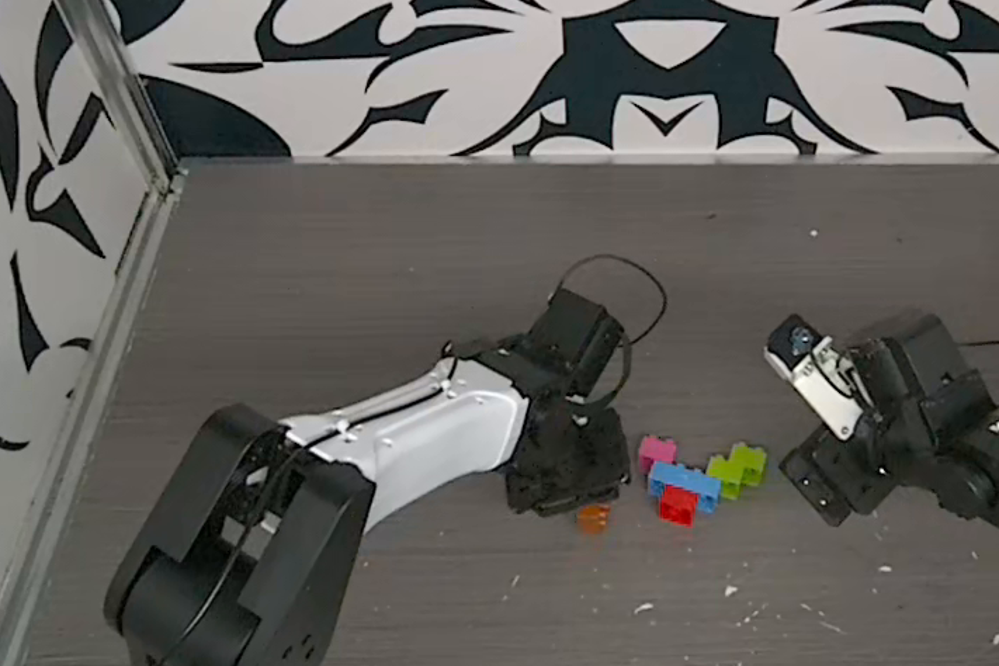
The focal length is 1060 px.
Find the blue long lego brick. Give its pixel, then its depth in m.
(708, 489), 0.938 m
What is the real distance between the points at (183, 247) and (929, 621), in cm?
86.0
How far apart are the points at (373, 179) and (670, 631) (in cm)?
62.5
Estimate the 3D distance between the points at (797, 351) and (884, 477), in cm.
10.7
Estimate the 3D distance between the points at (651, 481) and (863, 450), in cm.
23.9
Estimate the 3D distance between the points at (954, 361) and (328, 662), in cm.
41.1
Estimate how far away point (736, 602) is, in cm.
90.9
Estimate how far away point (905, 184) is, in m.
1.216
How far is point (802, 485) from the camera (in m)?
0.798
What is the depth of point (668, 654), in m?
0.876
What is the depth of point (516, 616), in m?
0.901
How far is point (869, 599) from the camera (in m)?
0.909
